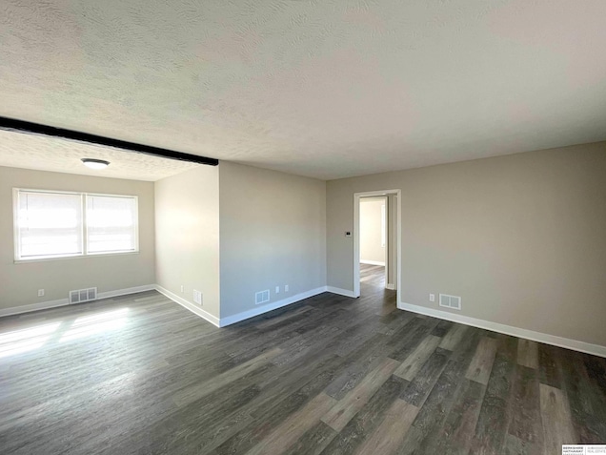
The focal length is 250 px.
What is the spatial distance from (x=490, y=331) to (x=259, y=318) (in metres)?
3.51

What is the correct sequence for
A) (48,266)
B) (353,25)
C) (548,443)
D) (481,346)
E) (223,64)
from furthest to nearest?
(48,266) > (481,346) > (548,443) > (223,64) > (353,25)

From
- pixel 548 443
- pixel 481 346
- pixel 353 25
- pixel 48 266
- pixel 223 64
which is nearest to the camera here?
pixel 353 25

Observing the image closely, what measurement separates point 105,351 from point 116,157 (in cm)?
262

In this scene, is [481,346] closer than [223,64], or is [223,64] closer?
[223,64]

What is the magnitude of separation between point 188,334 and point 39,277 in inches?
132

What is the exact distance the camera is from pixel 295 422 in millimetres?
1983

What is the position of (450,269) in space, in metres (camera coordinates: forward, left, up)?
(3.98, -2.39, -0.68)

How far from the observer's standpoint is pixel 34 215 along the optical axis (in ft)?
14.7

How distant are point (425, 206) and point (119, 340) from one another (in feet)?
16.6

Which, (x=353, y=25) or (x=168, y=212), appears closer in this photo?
(x=353, y=25)

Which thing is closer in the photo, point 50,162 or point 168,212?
point 50,162

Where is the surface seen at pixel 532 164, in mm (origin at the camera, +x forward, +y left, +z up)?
(3327, -3109, 851)

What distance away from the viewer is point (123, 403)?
219 centimetres

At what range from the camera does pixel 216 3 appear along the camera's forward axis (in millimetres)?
1060

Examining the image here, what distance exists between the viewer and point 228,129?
8.23ft

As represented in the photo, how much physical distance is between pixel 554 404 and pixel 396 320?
6.42ft

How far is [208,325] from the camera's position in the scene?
3837mm

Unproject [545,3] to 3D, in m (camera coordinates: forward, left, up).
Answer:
(1.07, -1.05, 0.97)

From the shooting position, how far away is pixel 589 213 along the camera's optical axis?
299 cm

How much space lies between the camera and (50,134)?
2429 millimetres

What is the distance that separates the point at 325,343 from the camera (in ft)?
10.7

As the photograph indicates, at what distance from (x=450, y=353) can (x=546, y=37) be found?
3.11m
